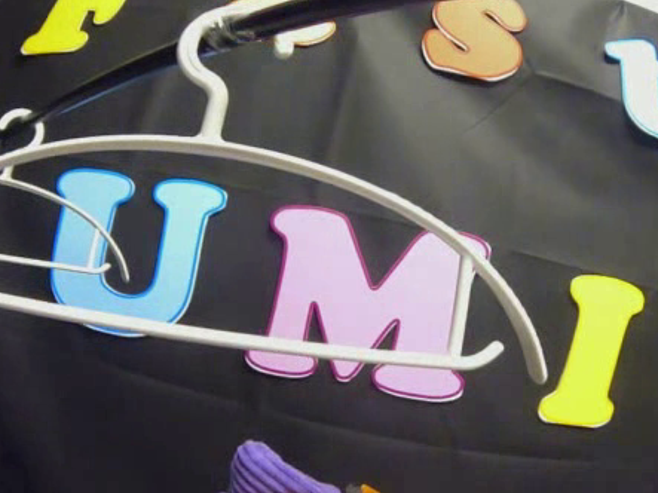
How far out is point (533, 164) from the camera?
0.761 metres

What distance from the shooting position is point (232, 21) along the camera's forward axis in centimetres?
22.1

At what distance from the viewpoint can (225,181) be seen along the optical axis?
2.466 feet

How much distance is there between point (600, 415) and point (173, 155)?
0.905 metres

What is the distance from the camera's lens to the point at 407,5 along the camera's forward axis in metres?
0.172

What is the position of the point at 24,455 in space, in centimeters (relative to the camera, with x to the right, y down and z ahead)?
(-59.6, 44.4, 70.2)

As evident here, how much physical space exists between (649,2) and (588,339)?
1.003 m

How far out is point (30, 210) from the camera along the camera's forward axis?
76.5cm

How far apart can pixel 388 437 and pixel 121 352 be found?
47.0 centimetres

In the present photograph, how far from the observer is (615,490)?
676mm

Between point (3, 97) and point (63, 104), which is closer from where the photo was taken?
point (63, 104)

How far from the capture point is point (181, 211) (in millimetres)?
738

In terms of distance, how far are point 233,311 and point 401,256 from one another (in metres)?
0.278

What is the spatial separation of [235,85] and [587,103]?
0.653 metres

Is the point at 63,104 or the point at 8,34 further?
the point at 8,34

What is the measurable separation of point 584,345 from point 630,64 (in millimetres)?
669

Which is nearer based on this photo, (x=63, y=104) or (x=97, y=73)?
(x=63, y=104)

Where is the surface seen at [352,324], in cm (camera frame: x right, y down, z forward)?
(3.6, 13.4, 71.4)

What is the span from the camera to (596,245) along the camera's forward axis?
29.18 inches

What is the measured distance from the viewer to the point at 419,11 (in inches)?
31.85

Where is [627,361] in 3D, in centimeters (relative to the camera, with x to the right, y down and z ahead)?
(53.8, 22.6, 71.3)
